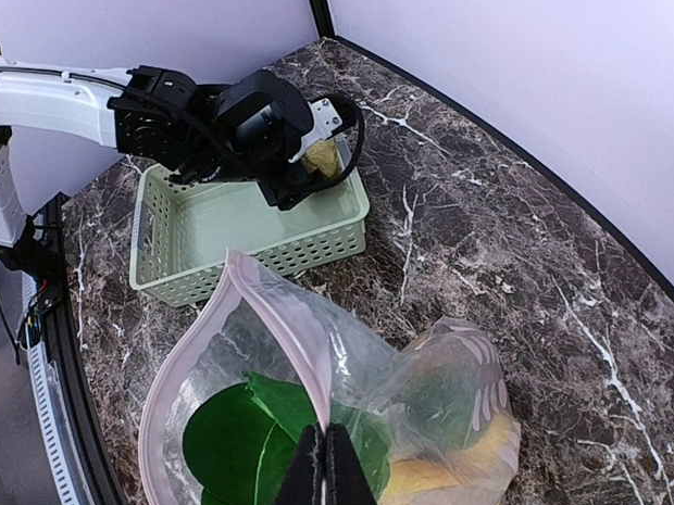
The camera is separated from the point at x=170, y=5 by 560 millimetres.
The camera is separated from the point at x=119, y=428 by 391 millimetres.
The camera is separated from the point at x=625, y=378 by 315 millimetres.
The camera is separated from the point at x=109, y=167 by 718 millimetres.
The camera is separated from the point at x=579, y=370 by 334 millimetres.
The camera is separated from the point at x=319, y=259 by 442 millimetres.
